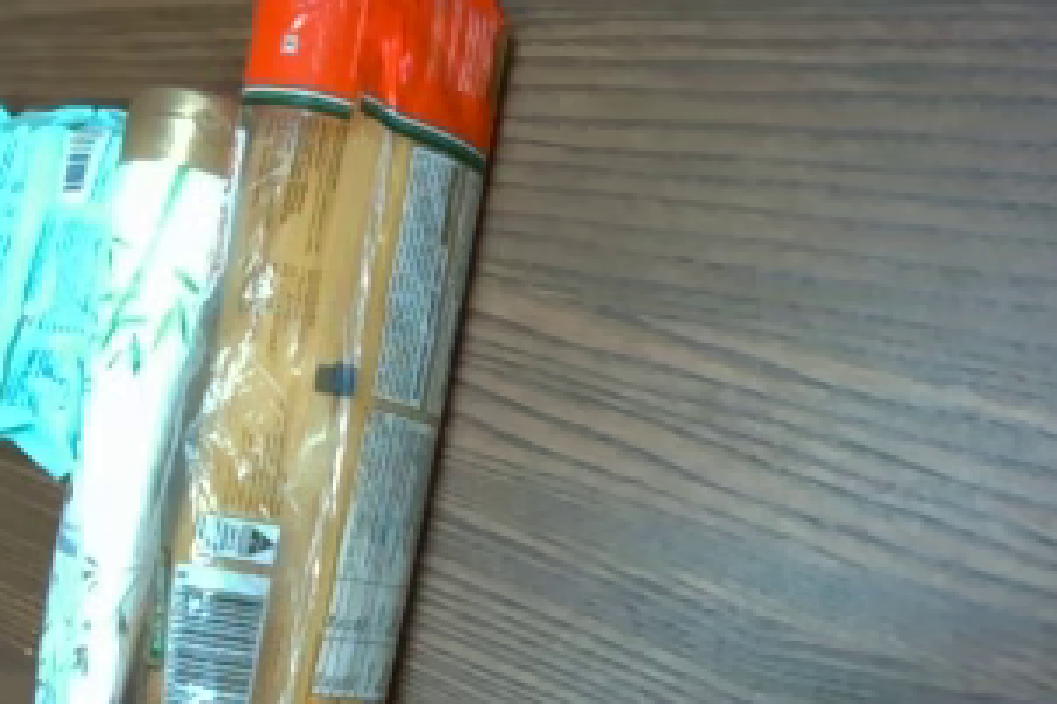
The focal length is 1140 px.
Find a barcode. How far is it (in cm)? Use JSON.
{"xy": [215, 639], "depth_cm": 30.6}
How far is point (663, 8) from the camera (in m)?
0.347
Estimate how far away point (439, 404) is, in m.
0.346
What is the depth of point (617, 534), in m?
0.326
